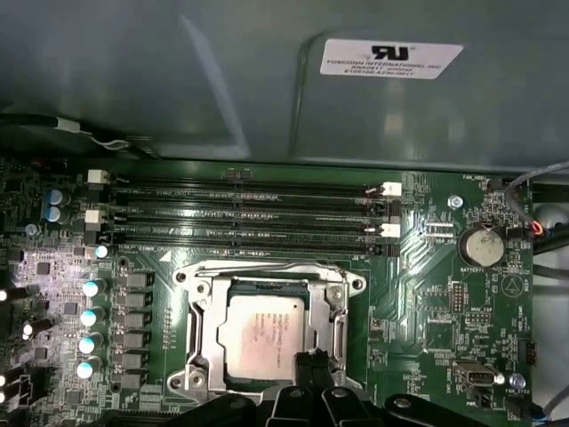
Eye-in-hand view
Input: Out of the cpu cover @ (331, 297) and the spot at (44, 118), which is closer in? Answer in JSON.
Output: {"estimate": "spot at (44, 118)"}
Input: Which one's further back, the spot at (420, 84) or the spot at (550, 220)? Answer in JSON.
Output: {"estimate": "spot at (550, 220)"}
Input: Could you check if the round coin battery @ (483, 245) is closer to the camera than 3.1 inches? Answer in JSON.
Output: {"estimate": false}
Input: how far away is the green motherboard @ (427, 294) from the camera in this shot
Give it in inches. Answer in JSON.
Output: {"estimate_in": 7.4}
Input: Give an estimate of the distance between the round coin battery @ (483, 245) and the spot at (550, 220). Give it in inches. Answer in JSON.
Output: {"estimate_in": 2.3}
